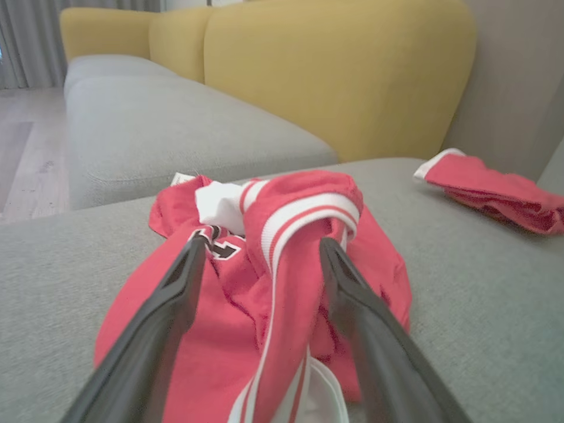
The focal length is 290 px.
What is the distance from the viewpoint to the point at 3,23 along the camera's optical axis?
89.63 inches

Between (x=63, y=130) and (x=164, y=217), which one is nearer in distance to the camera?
(x=164, y=217)

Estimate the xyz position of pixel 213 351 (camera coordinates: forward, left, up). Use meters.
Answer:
(0.121, 0.030, -0.061)

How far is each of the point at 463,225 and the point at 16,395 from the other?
40.5 cm

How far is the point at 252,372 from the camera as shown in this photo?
0.387 ft

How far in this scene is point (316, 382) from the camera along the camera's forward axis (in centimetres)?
13.1

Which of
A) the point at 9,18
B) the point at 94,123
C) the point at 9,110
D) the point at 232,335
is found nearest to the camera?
the point at 232,335

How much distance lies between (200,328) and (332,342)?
68mm

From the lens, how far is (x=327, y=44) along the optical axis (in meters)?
0.742

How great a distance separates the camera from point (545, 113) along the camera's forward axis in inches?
25.68

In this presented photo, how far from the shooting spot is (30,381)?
0.130m

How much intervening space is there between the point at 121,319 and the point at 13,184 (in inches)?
53.00

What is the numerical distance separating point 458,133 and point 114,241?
2.888 ft

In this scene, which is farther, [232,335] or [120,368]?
[232,335]

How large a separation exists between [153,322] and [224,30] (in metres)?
1.393

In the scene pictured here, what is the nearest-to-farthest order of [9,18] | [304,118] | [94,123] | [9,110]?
[94,123], [304,118], [9,110], [9,18]

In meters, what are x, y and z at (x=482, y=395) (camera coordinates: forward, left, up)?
(0.164, -0.116, -0.106)

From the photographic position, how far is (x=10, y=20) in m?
2.300

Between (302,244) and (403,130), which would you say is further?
(403,130)

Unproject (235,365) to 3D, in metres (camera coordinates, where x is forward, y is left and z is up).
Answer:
(0.120, 0.020, -0.066)

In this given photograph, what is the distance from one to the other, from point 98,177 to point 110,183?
2.6cm

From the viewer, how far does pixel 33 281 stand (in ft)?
0.612

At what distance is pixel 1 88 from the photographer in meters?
2.443
